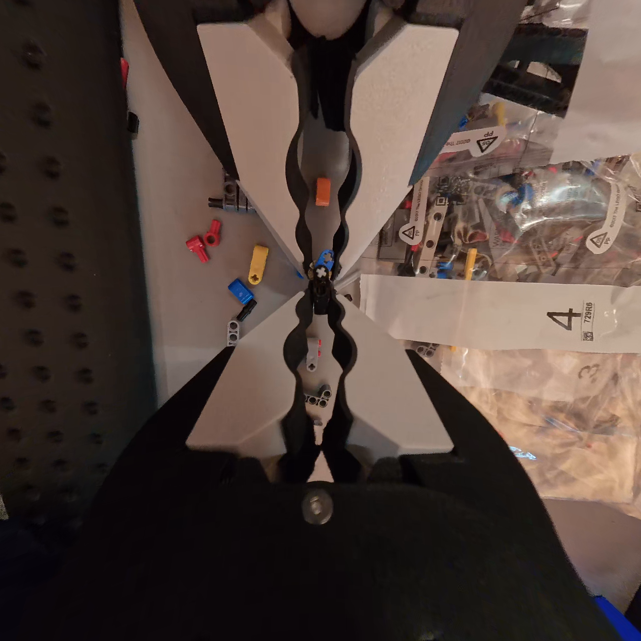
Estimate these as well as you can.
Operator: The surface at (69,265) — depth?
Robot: It's roughly 14.0 cm from the lens.
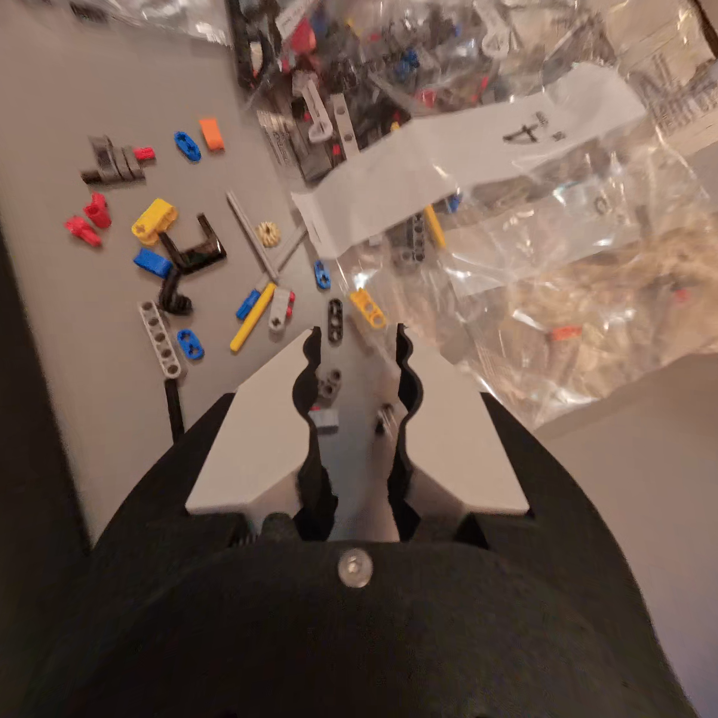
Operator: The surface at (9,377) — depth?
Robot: It's roughly 12.3 cm from the lens.
